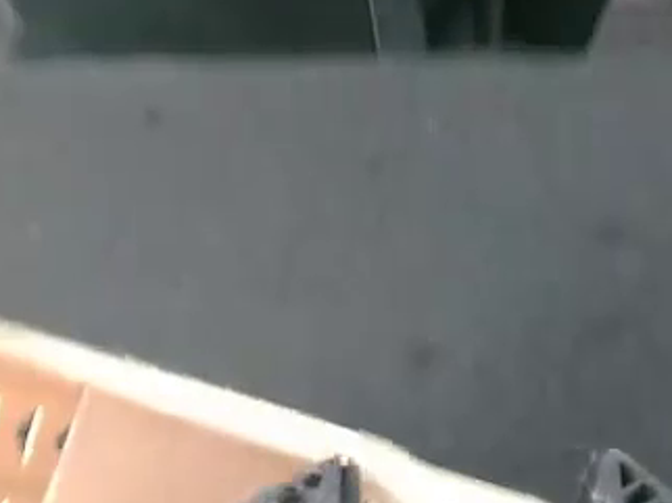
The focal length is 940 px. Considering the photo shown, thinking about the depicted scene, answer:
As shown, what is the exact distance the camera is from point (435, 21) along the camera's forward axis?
0.78 meters

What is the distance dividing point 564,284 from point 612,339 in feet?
0.10

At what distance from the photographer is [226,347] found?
0.36 metres

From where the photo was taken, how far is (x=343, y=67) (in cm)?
44.8

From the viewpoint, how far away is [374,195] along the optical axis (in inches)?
15.49

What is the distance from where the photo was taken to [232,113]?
0.45 m

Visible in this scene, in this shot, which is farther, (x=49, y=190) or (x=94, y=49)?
(x=94, y=49)

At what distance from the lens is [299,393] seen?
1.124ft

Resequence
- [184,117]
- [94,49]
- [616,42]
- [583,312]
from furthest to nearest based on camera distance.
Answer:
[616,42], [94,49], [184,117], [583,312]

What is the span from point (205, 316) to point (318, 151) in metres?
0.09

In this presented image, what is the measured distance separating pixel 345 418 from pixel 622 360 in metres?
0.10

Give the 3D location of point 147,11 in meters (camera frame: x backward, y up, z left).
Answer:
(-0.760, 0.179, 0.140)

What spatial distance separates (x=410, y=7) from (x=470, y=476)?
489mm

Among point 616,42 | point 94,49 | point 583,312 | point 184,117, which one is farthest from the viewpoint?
point 616,42

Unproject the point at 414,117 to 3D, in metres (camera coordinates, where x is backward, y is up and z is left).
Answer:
(-0.416, 0.058, -0.034)

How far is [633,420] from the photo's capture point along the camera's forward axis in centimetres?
29.9

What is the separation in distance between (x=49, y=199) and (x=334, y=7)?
0.34m

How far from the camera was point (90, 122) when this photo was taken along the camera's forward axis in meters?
0.47

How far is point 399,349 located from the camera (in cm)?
34.2

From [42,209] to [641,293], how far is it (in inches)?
10.40

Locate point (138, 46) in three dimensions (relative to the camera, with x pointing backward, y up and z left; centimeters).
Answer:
(-79.0, 15.9, 15.3)

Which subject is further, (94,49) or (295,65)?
(94,49)
